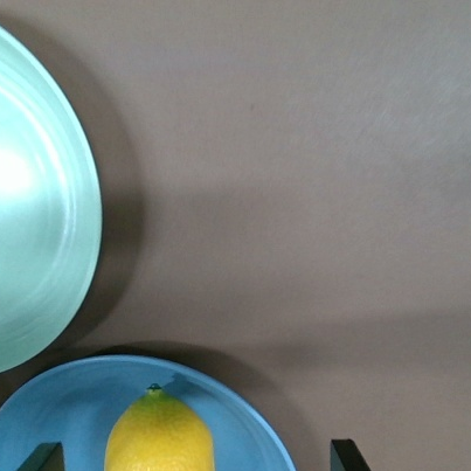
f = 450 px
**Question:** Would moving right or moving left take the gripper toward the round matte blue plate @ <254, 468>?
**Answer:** right

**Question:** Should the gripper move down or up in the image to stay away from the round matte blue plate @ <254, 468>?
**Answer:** up

